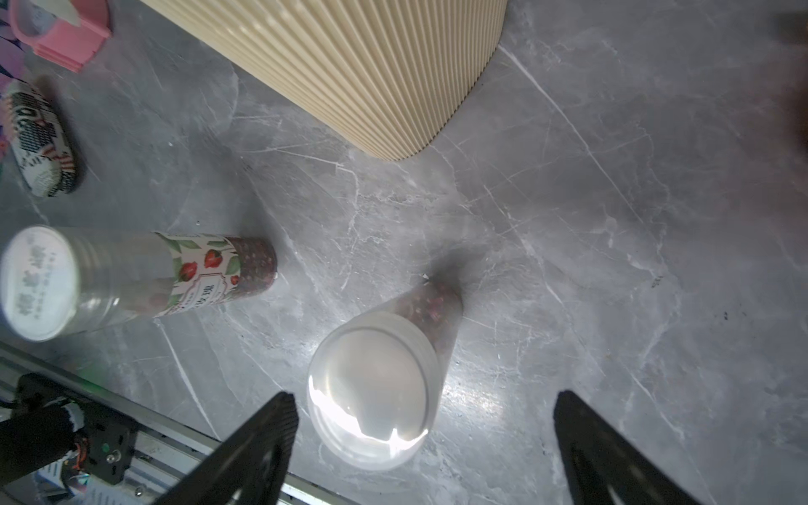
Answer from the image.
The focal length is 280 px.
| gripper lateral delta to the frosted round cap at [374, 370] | 18 millimeters left |
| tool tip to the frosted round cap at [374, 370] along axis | 20 millimeters |
